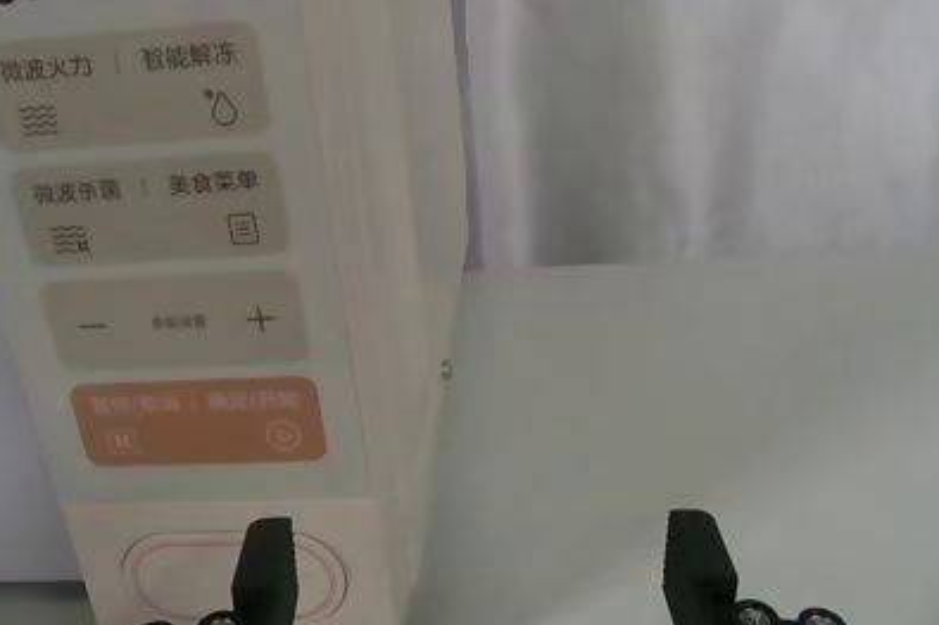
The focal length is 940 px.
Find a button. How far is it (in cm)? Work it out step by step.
Location: (212, 319)
Edges: (52, 327), (301, 315)
Size in pixels = sqrt((301 - 52)^2 + (327 - 315)^2) = 249 px
Actual size ≈ 5.7 cm
Distance from the camera = focal length * actual size / size in pixels = 940 * 5.7 / 249 = 21.5 cm
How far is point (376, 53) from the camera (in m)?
0.241
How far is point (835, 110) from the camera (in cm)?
52.5
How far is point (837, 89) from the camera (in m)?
0.520
